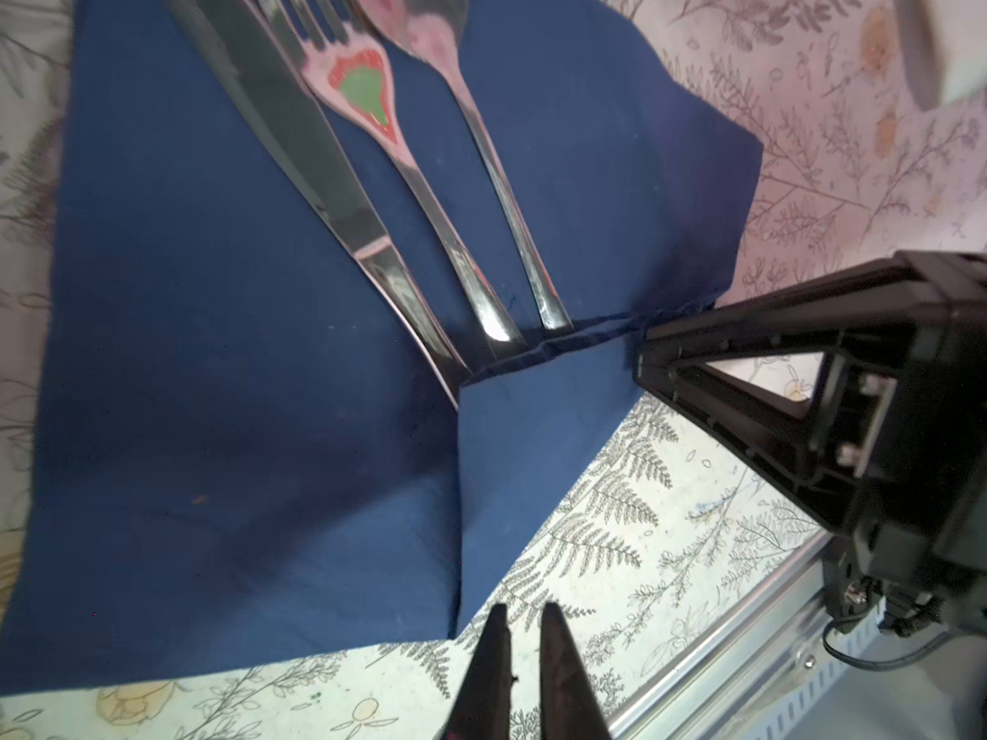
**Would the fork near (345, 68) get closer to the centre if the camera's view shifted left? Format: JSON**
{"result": "yes"}

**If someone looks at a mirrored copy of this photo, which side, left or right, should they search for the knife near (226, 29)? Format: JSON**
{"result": "right"}

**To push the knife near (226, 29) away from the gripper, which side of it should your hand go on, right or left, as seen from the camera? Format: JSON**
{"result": "right"}

